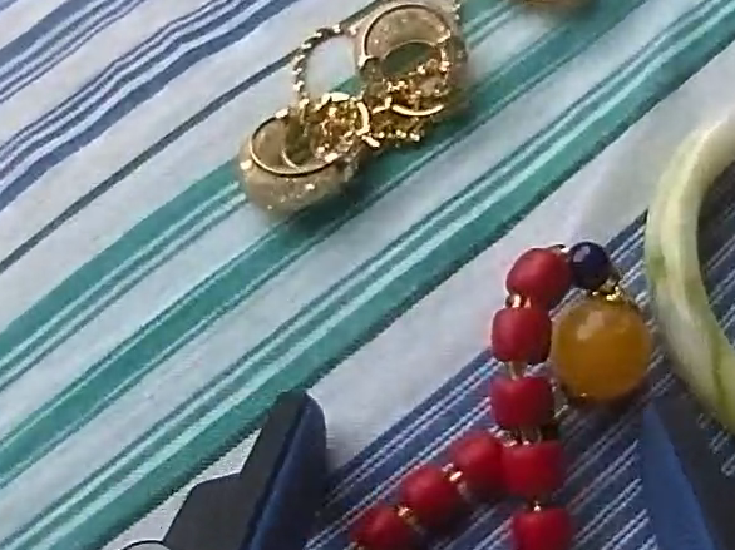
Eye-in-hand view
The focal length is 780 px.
[request] If the amber bead at <598, 348> were slid sideways to the farther side edge of the photo, which edge would it reach, right or left?
[reply] left
[request] After the wrist spins the camera 360 degrees about its viewing axis, where does the amber bead at <598, 348> appear, left or right?
[reply] right
